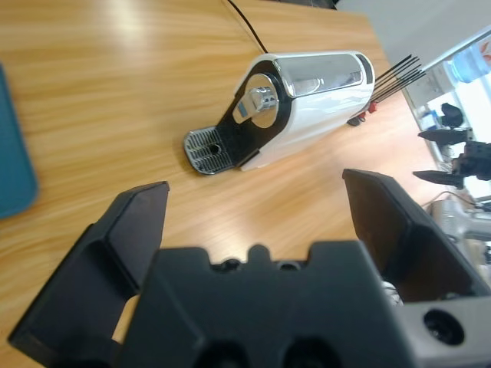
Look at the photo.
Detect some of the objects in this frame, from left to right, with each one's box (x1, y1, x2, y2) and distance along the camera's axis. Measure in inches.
1. blue tray: [0, 65, 38, 219], 11.3 in
2. white coffee machine: [184, 51, 374, 175], 10.9 in
3. blue water jug: [449, 37, 491, 84], 58.1 in

